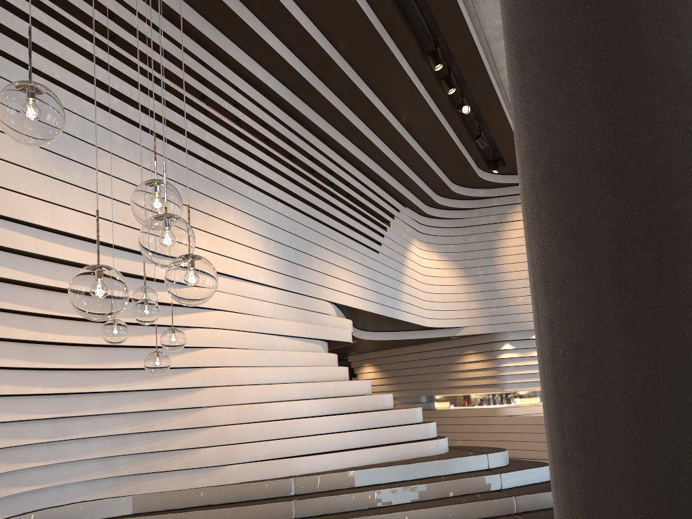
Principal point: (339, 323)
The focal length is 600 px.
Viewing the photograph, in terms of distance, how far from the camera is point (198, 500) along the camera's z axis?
5.32 meters

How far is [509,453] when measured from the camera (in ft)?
42.7

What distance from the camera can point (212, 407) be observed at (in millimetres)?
5455

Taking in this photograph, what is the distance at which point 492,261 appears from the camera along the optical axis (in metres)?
12.7

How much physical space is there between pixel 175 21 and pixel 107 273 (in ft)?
15.8

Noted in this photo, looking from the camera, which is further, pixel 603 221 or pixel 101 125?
pixel 101 125

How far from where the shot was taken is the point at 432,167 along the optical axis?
10.8 m

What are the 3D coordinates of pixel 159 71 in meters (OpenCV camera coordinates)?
(-1.65, -2.31, 5.46)

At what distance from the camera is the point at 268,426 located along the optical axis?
574 centimetres

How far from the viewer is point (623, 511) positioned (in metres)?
0.61

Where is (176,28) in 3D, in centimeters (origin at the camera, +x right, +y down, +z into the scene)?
(-153, -279, 561)

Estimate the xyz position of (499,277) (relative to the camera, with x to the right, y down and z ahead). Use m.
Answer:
(3.39, -0.99, 12.63)

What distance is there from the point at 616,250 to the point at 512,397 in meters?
13.5

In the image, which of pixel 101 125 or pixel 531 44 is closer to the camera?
pixel 531 44

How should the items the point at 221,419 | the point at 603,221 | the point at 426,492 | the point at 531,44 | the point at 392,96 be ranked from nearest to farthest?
1. the point at 603,221
2. the point at 531,44
3. the point at 221,419
4. the point at 426,492
5. the point at 392,96

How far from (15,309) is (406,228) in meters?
8.63

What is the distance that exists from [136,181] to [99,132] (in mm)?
463

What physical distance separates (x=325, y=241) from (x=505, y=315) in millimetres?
5913

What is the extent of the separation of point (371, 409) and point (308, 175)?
3197 mm

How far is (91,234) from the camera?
4289mm

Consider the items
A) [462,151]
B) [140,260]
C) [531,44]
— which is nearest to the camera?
[531,44]

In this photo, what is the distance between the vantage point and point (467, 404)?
47.0 ft

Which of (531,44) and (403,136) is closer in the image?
(531,44)
